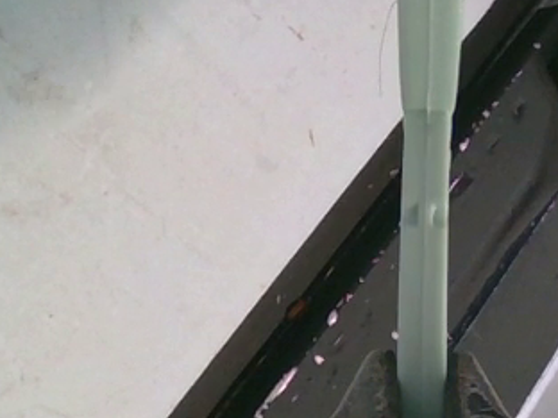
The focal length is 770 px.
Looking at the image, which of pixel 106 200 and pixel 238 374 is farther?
pixel 238 374

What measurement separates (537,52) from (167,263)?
0.205 m

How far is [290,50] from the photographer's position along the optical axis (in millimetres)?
304

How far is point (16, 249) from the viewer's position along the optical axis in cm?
26.2

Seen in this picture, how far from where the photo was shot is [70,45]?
267 millimetres

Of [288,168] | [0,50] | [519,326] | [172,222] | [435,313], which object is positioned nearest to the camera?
[435,313]

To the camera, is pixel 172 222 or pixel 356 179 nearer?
pixel 172 222

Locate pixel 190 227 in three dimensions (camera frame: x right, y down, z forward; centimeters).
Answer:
(-3.0, 0.7, 28.8)

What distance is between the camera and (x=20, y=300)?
0.263 meters

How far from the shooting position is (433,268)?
120 mm

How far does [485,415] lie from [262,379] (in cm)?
21.2

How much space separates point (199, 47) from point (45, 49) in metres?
0.051

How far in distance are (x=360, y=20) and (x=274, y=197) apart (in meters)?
0.081

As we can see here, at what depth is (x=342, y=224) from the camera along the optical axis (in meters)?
0.320

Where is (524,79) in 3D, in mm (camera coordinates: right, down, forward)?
(117, -63, 359)

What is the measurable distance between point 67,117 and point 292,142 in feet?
0.267

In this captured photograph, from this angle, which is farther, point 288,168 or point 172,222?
point 288,168

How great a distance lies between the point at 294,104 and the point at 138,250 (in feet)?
0.266

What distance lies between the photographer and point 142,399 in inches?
11.09

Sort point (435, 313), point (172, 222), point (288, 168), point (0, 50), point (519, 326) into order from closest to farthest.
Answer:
point (435, 313) → point (0, 50) → point (172, 222) → point (288, 168) → point (519, 326)

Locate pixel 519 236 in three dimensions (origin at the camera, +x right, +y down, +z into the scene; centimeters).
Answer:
(11.6, 1.3, 36.0)

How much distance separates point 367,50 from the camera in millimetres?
321

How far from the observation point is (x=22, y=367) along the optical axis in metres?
0.264
